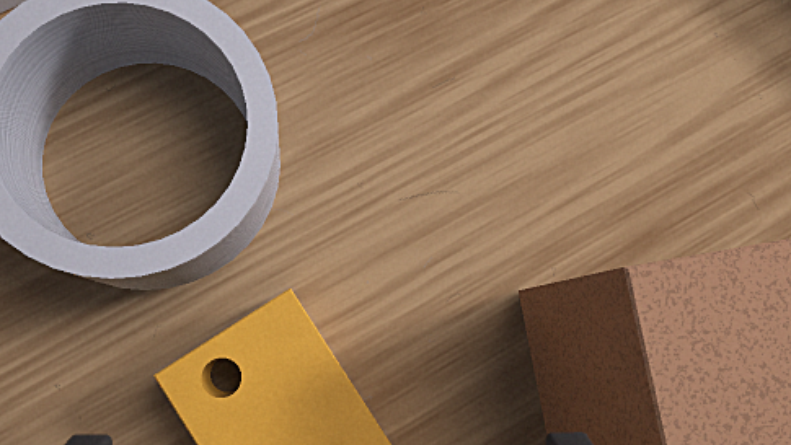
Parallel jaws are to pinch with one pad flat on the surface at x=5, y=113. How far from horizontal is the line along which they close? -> 0 deg
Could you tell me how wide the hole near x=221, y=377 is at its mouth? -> 13 millimeters
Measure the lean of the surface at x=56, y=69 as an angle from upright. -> 0 deg
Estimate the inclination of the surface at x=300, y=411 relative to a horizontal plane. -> 0 deg
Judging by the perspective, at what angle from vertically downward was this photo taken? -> 13 deg
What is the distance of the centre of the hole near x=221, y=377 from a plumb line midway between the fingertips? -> 30 millimeters
